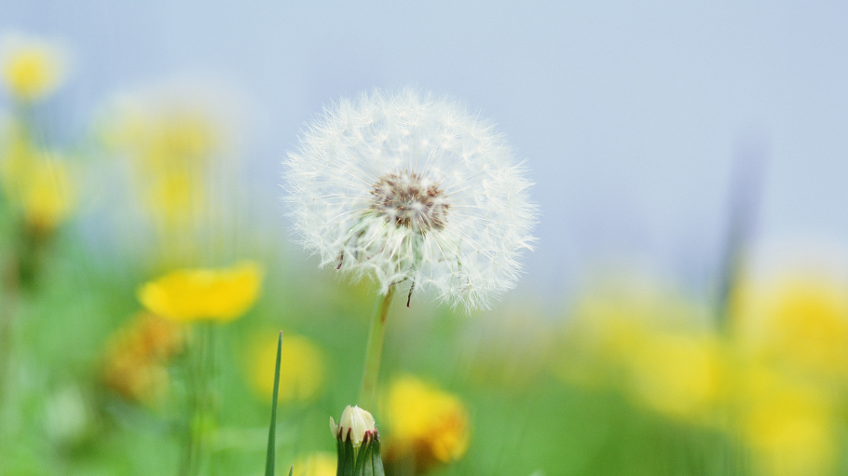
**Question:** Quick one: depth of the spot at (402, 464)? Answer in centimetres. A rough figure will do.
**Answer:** Approximately 23 centimetres

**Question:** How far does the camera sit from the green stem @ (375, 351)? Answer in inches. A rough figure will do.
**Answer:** Approximately 6 inches

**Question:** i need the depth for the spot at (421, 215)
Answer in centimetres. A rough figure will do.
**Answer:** Approximately 16 centimetres

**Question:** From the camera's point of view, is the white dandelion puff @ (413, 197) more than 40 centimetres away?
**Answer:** No

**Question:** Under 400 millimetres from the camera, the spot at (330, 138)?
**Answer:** Yes

